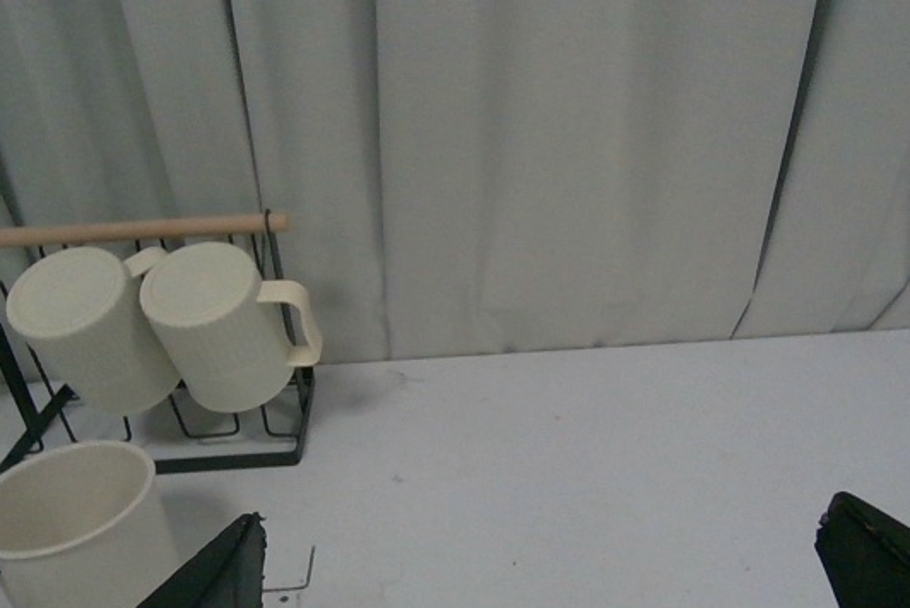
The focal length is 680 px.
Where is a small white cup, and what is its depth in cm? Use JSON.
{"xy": [72, 305], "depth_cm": 41.1}
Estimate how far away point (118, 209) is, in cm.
53.7
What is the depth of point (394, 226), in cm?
55.7
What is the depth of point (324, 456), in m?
0.531
